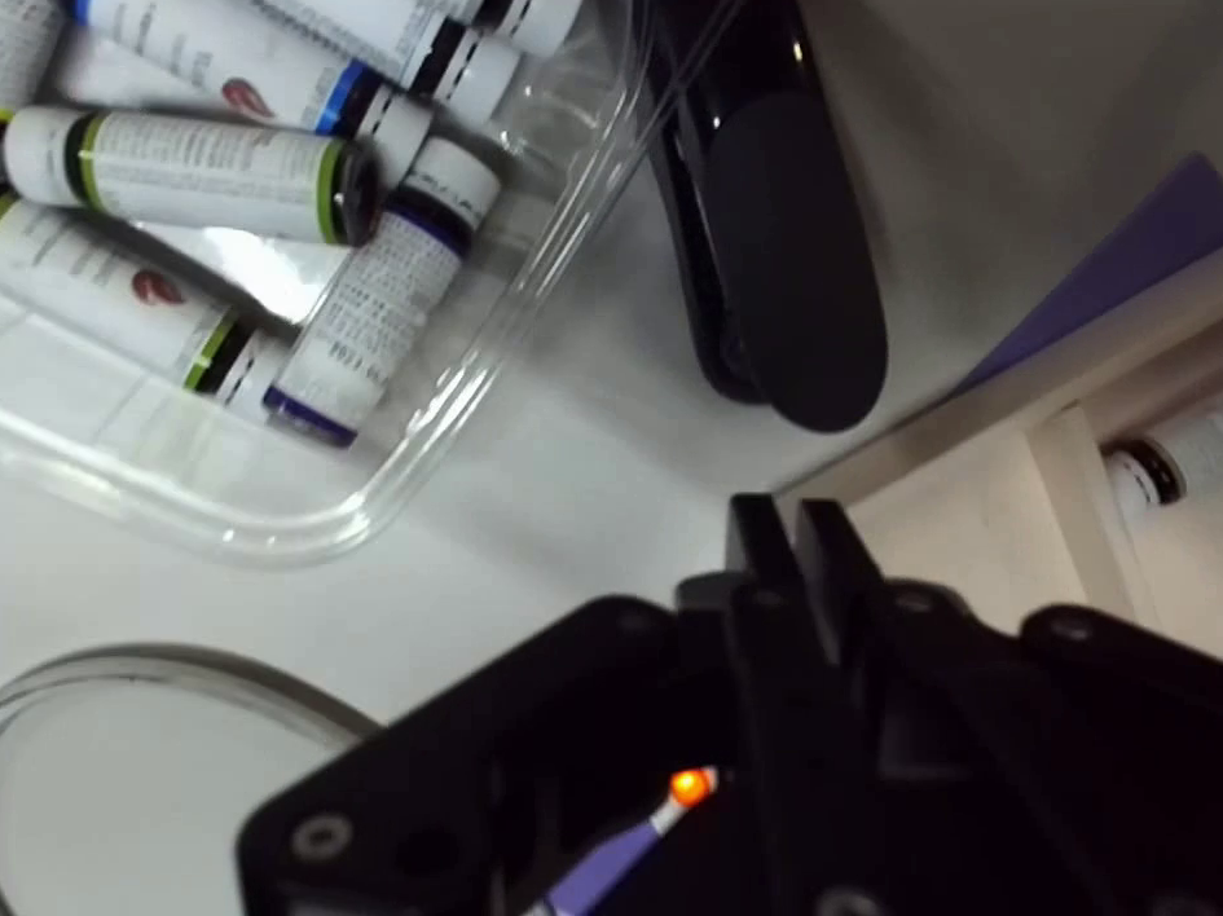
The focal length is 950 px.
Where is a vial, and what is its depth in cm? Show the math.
Location: (388, 286)
Edge pixels: (303, 429), (469, 154)
Apparent size = sqrt((469 - 303)^2 + (429 - 154)^2) = 321 px
Actual size ≈ 7.7 cm
Depth = focal length * actual size / apparent size = 950 * 7.7 / 321 = 22.8 cm
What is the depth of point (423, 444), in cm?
26.9
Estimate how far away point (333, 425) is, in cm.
22.6
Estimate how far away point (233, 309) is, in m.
0.243
